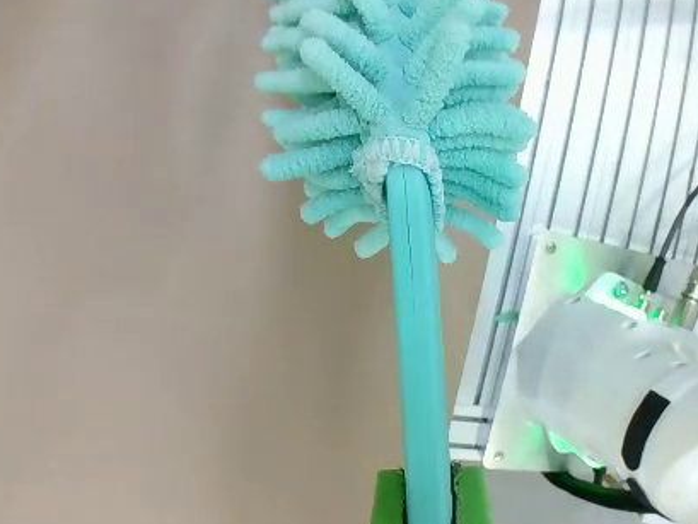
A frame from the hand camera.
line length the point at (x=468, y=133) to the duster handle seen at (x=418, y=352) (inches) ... 2
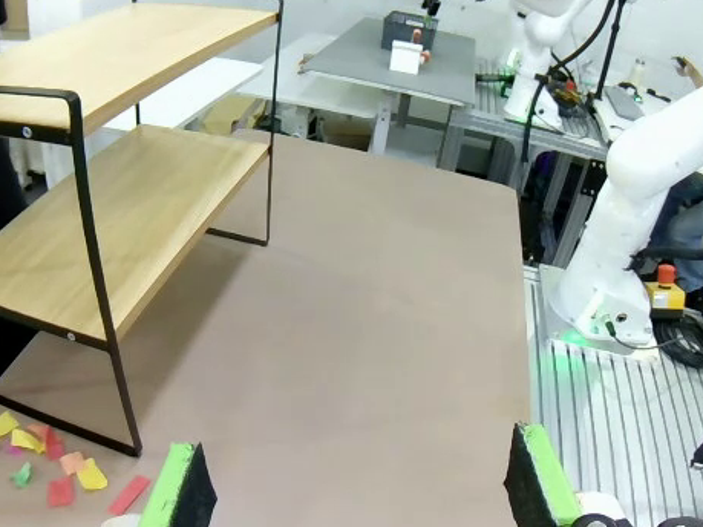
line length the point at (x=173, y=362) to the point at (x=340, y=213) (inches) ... 16
